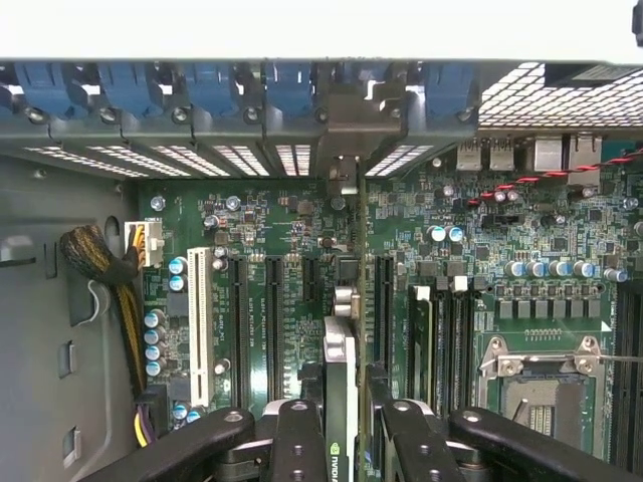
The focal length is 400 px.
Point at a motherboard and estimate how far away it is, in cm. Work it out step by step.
Position in the image: (492, 283)
Opposite edges: (143, 288), (634, 314)
Apparent span = √((634 - 143)² + (314 - 288)²) = 492 px
Real span ≈ 28.4 cm
Depth = focal length · real span / apparent span = 400 · 28.4 / 492 = 23.1 cm
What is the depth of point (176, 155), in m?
0.145
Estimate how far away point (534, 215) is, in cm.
22.7
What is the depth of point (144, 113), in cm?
10.8
